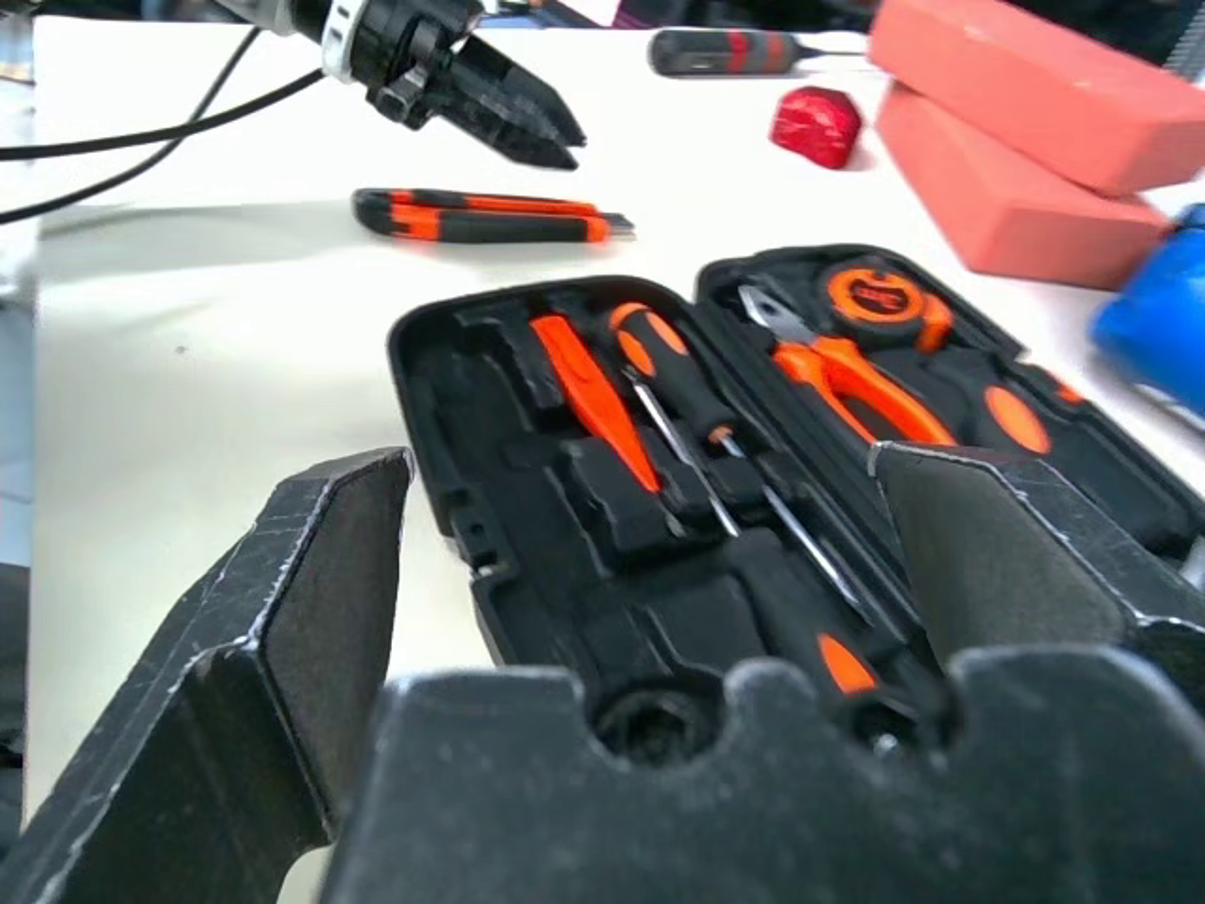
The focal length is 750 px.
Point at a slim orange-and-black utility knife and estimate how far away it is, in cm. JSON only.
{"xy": [490, 215], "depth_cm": 39.8}
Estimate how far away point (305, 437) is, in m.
0.285
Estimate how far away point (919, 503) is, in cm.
8.7
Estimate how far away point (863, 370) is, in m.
0.322
